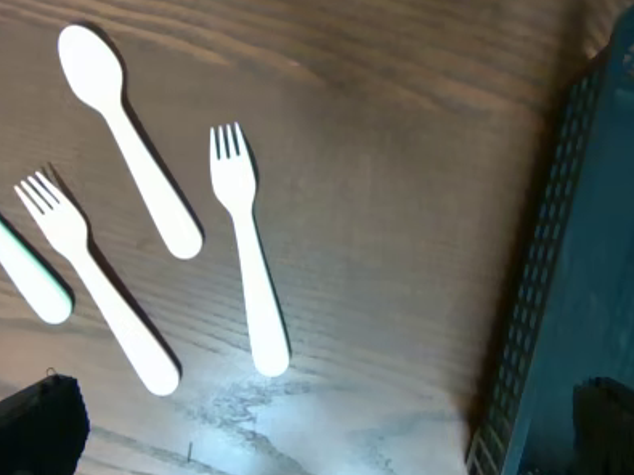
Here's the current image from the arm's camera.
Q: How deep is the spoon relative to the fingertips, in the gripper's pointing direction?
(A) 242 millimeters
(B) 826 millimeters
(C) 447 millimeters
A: A
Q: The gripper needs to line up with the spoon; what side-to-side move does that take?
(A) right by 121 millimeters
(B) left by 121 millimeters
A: B
